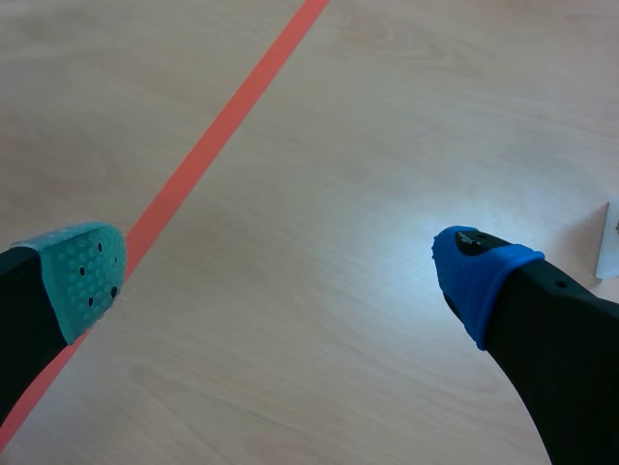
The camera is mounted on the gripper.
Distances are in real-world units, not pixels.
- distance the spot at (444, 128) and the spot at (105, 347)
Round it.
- Looks like 0.29 meters.
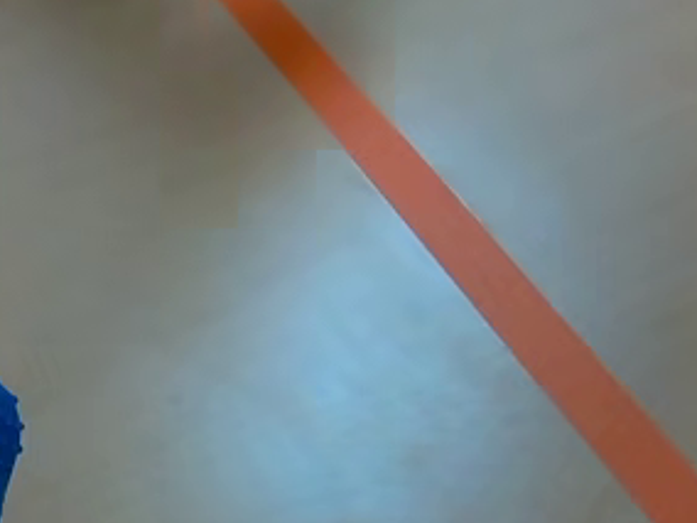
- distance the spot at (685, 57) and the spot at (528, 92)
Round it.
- Looks like 0.06 meters.
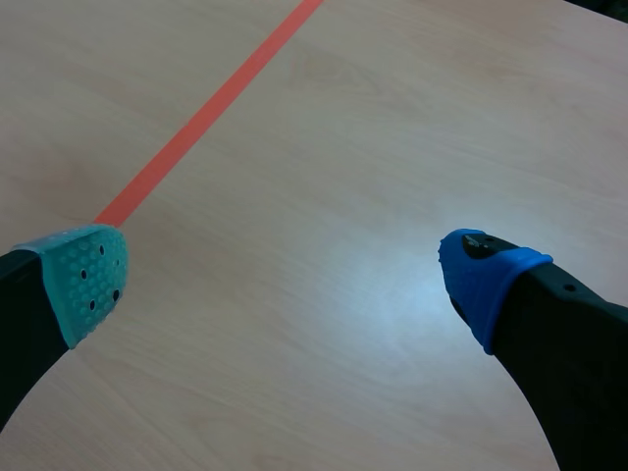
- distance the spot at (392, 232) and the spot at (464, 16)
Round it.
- Looks like 0.32 meters.
